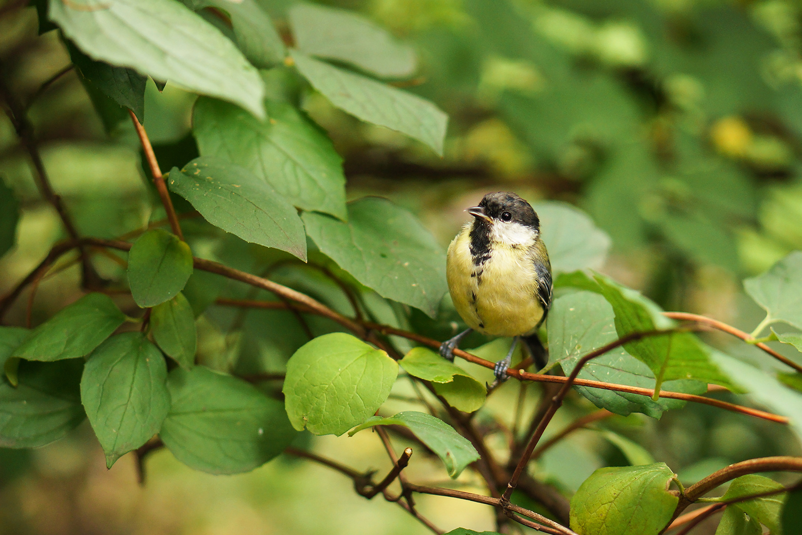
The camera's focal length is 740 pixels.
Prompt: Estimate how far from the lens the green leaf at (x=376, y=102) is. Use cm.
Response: 32.8 cm

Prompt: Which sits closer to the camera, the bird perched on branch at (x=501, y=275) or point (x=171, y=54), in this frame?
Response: point (x=171, y=54)

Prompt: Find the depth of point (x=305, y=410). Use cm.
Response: 27.6 cm

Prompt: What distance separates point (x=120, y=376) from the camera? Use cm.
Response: 27.6 cm

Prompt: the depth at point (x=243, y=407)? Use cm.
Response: 30.5 cm

